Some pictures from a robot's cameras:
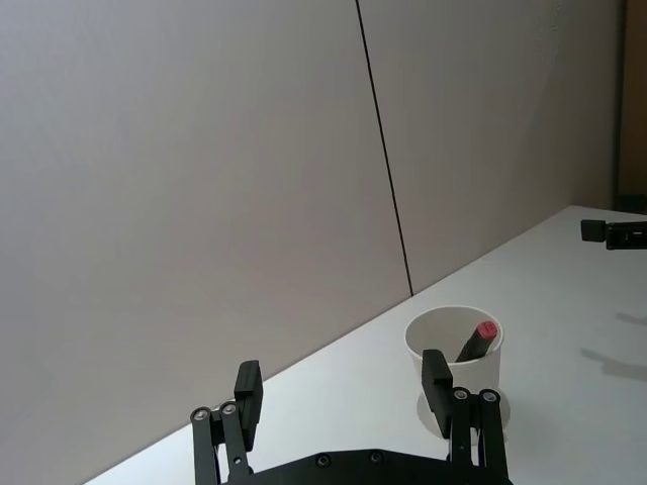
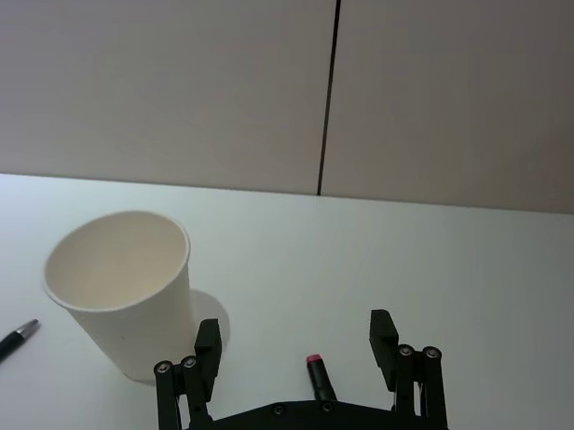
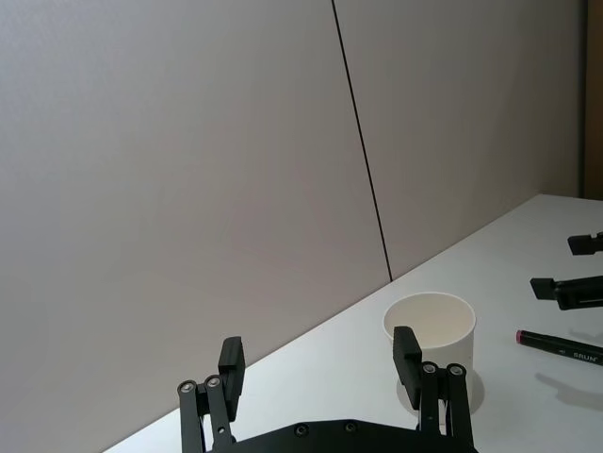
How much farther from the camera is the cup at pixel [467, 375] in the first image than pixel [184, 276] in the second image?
8.8 centimeters
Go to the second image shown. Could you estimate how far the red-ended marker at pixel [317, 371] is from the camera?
approx. 28.6 centimeters
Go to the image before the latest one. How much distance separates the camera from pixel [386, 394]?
approx. 28.9 centimeters
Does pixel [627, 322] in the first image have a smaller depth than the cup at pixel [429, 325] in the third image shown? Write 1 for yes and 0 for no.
0
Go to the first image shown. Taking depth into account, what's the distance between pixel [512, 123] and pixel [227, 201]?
approx. 50.1 centimeters
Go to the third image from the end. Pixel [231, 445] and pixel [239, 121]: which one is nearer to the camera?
pixel [231, 445]
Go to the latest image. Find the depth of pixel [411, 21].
approx. 55.5 centimeters
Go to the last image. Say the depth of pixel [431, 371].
approx. 15.4 centimeters
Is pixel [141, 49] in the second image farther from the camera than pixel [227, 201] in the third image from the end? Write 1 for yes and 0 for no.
0
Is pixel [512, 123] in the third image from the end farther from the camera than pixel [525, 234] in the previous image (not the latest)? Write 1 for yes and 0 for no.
1
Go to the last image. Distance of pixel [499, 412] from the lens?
approx. 36.6 centimeters
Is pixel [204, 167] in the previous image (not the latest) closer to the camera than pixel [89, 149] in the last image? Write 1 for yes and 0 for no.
0
